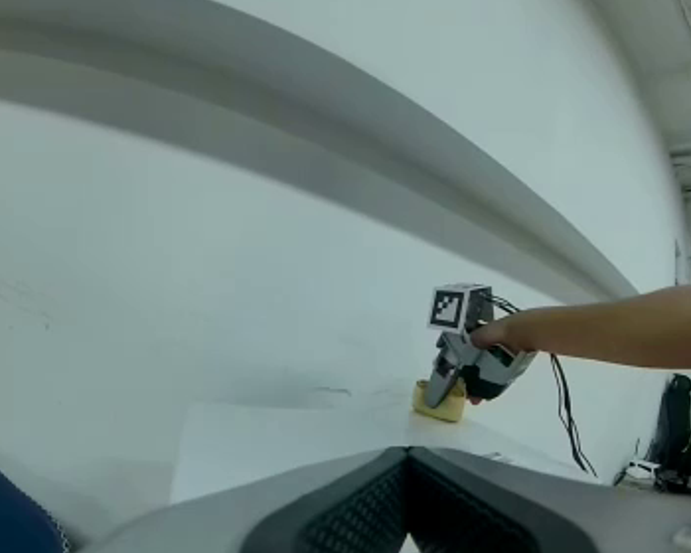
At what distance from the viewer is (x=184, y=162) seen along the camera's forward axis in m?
0.460

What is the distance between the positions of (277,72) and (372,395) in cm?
62.6

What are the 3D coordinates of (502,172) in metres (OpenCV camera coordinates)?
(0.320, -0.226, 0.559)

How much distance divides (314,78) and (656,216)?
6.310 feet

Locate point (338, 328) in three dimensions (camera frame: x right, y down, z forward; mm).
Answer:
(-14, 99, 562)

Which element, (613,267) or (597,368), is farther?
(597,368)

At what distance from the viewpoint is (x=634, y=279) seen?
915 millimetres

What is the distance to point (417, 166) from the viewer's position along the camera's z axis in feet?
2.103

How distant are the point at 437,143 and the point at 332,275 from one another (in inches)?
12.82

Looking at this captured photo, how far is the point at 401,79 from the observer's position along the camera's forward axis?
436mm

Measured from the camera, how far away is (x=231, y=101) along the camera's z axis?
1.608 ft

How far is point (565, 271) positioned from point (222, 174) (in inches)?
43.93

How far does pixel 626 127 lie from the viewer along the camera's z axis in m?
0.945

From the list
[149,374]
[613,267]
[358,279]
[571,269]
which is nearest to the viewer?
[149,374]

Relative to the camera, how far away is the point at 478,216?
2.394ft

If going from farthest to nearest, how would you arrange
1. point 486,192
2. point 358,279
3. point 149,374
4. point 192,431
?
point 486,192 → point 358,279 → point 149,374 → point 192,431

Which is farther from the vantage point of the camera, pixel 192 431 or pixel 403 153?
pixel 403 153

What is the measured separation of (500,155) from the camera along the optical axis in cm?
53.1

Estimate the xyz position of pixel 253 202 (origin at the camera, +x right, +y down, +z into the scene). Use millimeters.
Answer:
(-156, -126, 505)

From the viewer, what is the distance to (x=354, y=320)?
1.890 ft

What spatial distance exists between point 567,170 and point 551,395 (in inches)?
30.75

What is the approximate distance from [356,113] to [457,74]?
20.5 centimetres
